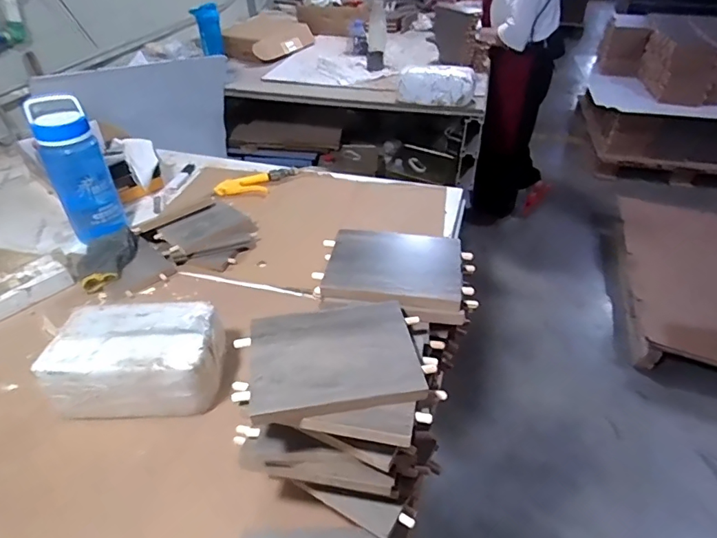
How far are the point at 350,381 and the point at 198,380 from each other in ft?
0.855

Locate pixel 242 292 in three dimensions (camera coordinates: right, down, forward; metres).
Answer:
(-0.213, 0.042, 0.861)

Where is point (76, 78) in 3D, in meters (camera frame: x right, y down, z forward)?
(-0.921, -0.624, 1.534)

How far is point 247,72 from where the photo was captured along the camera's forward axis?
1.900 meters

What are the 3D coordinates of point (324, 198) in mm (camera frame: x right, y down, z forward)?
(-81, -169, 1123)

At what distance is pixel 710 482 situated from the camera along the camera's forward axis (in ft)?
5.111

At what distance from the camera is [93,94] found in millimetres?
1574

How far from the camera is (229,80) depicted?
5.786ft

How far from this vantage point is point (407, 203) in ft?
3.892

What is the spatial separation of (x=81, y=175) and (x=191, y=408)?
575 mm

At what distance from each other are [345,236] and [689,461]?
66.72 inches

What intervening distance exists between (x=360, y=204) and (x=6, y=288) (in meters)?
0.729

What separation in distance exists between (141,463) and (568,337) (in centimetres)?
189.9

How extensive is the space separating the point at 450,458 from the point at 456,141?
1.190m

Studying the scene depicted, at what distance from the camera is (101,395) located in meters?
0.594

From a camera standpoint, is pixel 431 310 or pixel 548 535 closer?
pixel 431 310

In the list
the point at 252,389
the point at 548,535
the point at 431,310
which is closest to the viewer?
the point at 252,389

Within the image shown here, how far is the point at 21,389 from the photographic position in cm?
66.6

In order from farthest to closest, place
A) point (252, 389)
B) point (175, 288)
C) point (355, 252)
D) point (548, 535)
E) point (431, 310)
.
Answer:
point (548, 535)
point (175, 288)
point (355, 252)
point (431, 310)
point (252, 389)

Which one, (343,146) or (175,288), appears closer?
(175,288)

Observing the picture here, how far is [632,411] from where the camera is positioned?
1.759 metres

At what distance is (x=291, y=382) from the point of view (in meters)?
0.417

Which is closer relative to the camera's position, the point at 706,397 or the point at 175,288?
the point at 175,288
